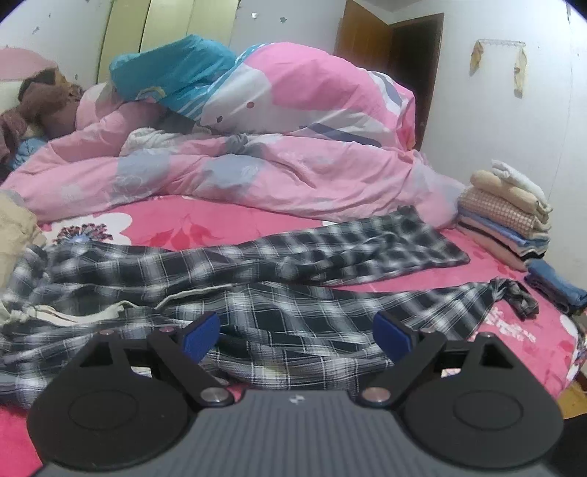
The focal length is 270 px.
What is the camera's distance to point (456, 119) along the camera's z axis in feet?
5.479

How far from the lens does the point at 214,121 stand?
2.374 ft

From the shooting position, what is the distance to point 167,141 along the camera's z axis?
2.348 ft

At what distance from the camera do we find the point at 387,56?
7.349 ft

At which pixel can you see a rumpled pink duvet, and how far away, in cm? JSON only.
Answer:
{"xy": [257, 147], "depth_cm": 73.5}

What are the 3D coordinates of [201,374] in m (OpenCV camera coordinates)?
(-0.027, 0.037, 0.071)

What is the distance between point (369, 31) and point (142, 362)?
10.098ft

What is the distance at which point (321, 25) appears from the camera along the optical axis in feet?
6.863

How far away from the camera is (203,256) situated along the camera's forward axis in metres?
0.370

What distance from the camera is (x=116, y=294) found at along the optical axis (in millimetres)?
295

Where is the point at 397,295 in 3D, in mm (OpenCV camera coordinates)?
(160, 72, 404)

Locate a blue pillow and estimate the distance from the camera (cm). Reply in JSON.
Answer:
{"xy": [172, 70], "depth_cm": 61.8}

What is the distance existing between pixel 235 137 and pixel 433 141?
6.141 feet

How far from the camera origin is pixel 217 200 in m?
0.666

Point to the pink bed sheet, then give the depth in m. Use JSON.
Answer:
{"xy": [220, 224], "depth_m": 0.561}

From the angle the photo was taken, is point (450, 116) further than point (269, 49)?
Yes

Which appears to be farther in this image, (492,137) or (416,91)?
(416,91)

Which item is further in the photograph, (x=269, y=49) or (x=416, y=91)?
(x=416, y=91)

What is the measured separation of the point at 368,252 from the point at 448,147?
183.7 cm

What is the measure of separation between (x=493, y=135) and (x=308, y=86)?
147.5cm

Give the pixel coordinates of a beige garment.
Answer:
(15, 235)
